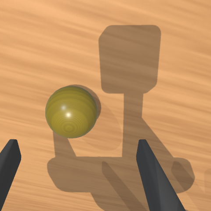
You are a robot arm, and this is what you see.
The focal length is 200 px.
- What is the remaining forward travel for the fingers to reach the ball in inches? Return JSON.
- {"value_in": 1.0}
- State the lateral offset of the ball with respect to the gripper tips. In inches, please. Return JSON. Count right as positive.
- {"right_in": -0.2}
